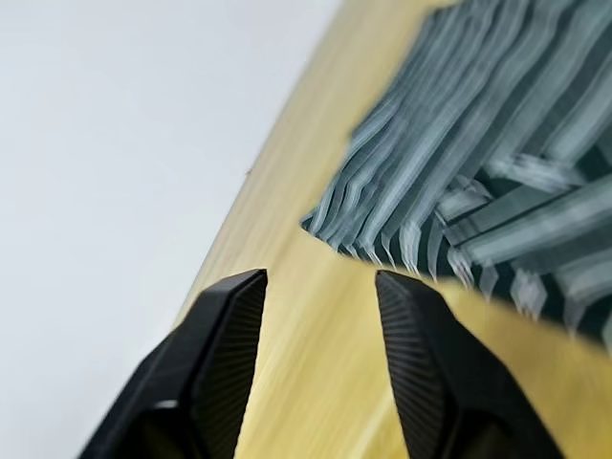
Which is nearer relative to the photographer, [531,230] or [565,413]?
[565,413]

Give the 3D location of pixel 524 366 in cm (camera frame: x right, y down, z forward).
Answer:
(9.2, 5.1, 12.5)

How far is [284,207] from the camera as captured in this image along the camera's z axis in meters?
0.43

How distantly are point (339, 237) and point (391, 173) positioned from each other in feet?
0.24

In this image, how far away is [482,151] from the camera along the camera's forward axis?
18.3cm

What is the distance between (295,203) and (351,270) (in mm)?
192

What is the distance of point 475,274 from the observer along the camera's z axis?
6.17 inches

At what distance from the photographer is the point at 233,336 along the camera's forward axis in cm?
6.9

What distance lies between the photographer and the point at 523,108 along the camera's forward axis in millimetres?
172

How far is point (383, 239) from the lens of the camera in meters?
0.23

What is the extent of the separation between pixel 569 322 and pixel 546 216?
0.05 metres

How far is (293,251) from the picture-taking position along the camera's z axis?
349mm

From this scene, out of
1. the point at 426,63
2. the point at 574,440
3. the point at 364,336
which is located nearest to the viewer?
the point at 574,440

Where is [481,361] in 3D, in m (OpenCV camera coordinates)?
(0.034, 0.023, 0.058)

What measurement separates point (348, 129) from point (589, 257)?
29.1 centimetres

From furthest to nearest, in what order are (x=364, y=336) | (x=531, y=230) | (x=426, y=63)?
1. (x=426, y=63)
2. (x=364, y=336)
3. (x=531, y=230)

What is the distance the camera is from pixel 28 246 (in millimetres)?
639

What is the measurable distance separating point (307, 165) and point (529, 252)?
0.33 meters

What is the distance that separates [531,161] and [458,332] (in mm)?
142

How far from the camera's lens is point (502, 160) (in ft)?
0.56

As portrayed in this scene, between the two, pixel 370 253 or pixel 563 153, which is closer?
pixel 563 153

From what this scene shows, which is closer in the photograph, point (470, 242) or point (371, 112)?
point (470, 242)

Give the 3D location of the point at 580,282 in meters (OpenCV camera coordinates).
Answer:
(0.112, 0.014, 0.119)
